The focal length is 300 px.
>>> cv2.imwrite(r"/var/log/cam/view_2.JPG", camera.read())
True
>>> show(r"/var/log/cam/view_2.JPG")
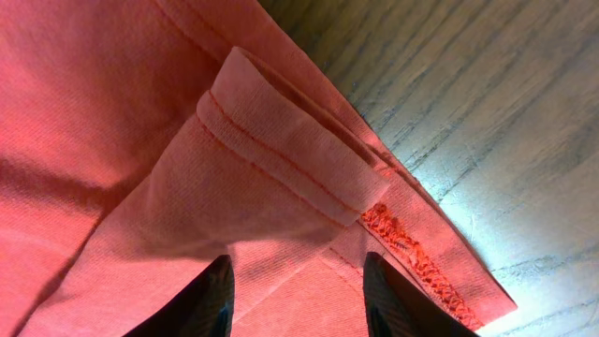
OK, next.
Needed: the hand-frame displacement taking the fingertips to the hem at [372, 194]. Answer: 0.022 m right, 0.027 m up and 0.006 m forward.
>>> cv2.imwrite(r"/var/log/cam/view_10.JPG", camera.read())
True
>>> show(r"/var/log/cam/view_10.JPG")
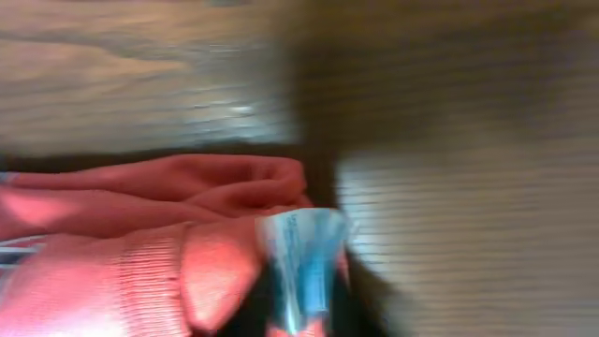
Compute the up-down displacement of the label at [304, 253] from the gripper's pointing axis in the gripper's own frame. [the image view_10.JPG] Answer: That's 0.014 m up, gripper frame.
